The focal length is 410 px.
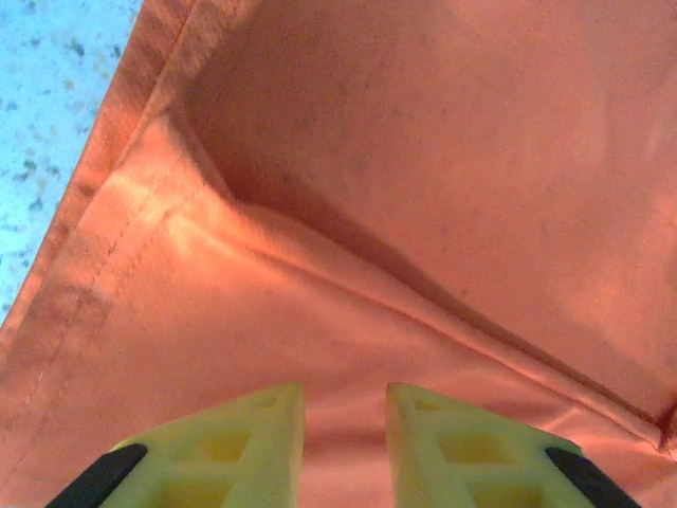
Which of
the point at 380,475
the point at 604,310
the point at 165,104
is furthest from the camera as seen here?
the point at 604,310

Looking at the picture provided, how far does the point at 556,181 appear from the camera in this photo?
0.573ft

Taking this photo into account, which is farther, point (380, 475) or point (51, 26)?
point (380, 475)

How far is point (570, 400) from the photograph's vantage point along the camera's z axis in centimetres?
21.1

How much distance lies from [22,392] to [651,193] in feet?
0.886

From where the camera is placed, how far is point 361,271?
150 millimetres

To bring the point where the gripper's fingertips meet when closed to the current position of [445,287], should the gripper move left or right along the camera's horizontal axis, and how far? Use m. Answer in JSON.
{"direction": "right", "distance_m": 0.043}

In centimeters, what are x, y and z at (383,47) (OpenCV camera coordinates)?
(1.4, -6.4, 12.8)

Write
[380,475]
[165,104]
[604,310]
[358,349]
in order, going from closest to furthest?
[165,104], [358,349], [380,475], [604,310]

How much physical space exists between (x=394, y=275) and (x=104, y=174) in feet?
0.331

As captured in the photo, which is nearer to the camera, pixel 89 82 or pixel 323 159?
pixel 89 82

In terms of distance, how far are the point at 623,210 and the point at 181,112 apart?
20.2 cm

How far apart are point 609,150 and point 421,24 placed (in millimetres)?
111

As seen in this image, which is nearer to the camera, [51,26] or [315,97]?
[51,26]

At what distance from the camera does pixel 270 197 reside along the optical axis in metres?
0.128

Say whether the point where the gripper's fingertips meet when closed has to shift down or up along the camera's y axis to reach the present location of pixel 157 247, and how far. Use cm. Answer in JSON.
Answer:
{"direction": "up", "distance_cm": 3.6}

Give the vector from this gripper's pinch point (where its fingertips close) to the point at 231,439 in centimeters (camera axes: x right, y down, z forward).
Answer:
(-2.0, -0.2, -2.3)

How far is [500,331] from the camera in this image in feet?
0.627

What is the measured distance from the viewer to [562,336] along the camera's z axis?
211mm

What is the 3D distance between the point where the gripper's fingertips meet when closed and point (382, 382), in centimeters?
8.3

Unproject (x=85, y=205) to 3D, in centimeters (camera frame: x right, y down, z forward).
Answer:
(-6.8, -1.3, 11.0)

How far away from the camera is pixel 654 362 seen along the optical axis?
0.844 ft

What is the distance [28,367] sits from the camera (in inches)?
4.60

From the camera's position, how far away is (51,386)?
0.397 ft

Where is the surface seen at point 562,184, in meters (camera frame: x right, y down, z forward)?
(0.097, -0.030, 0.176)

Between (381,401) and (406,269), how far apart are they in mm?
60

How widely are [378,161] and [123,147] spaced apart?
0.077 metres
